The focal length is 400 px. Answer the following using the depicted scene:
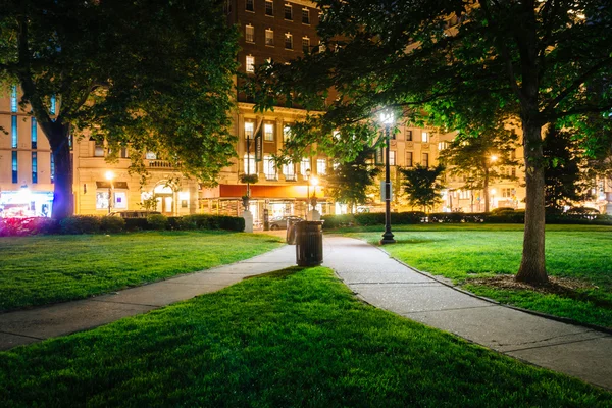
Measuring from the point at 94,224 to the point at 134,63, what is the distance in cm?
1054

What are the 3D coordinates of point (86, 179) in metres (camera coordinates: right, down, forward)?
(-20.90, -2.38, 38.38)

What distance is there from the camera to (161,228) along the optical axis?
2495 cm

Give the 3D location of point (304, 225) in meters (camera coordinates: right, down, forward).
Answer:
(-0.04, 0.55, 10.05)

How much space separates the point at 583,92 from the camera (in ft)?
33.2

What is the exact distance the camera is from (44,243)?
16516 millimetres

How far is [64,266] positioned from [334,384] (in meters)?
9.19

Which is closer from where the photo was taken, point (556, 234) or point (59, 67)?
point (59, 67)

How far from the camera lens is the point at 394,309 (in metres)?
5.99

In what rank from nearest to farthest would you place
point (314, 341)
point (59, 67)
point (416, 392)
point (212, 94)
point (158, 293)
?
1. point (416, 392)
2. point (314, 341)
3. point (158, 293)
4. point (59, 67)
5. point (212, 94)

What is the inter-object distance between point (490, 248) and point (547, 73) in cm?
650

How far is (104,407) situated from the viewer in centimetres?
299

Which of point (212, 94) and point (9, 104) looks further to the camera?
point (9, 104)

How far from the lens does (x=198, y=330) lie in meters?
4.69

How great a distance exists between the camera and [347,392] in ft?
10.5

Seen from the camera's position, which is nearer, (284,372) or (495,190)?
(284,372)

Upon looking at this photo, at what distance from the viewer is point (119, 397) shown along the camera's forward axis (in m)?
3.10

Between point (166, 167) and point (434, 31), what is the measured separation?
35.8 meters

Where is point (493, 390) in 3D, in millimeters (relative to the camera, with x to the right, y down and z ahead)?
(1479, 1471, 3189)

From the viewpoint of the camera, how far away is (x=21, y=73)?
18.8 m

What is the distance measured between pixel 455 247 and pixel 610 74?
7440 mm

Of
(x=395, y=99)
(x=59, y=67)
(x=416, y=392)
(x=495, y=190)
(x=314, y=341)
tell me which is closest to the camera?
(x=416, y=392)

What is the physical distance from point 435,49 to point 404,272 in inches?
193
